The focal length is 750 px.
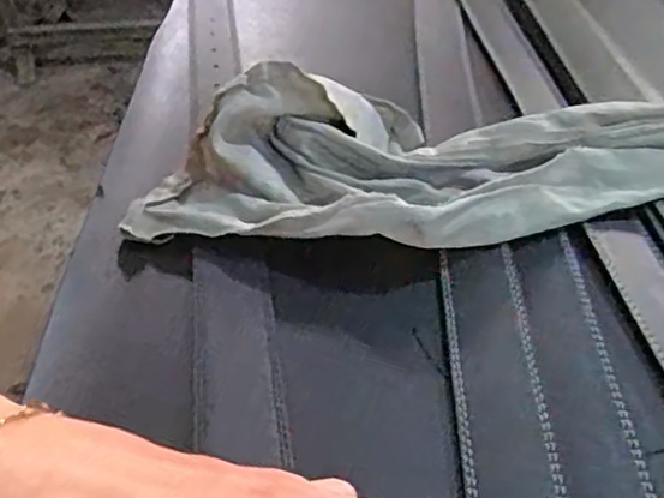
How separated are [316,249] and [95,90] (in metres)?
2.01

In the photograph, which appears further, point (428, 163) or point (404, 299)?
point (428, 163)

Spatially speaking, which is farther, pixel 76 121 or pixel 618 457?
pixel 76 121

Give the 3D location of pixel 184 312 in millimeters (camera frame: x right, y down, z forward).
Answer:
(-64, 28, 328)

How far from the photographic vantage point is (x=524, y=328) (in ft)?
0.96

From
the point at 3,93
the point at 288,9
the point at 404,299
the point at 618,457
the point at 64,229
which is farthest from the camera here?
the point at 3,93

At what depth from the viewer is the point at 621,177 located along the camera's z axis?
14.00 inches

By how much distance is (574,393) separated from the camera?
270 millimetres

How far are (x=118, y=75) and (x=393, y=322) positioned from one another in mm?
2298

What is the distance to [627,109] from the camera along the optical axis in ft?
1.27

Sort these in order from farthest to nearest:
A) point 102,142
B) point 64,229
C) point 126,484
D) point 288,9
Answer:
point 102,142 → point 64,229 → point 288,9 → point 126,484

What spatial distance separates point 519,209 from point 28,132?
1.99 metres

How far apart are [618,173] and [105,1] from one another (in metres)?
2.51

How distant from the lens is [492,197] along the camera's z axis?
330 mm

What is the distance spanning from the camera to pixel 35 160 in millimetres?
1953

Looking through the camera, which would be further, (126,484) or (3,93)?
(3,93)

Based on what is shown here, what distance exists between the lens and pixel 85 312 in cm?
33.6

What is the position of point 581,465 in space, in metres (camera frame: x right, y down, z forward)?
(0.083, 0.072, 0.248)

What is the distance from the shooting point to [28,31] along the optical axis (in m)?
2.47

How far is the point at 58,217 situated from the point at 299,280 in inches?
61.93

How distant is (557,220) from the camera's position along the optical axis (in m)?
0.34

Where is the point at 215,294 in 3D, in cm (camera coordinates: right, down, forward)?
(-5.1, 2.0, 32.8)

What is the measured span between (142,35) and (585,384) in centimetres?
233.1
